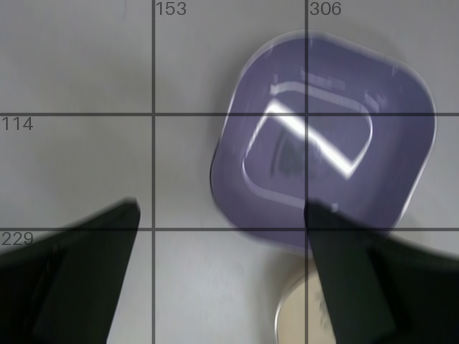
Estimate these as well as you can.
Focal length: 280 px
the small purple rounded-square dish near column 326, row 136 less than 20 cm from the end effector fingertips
yes

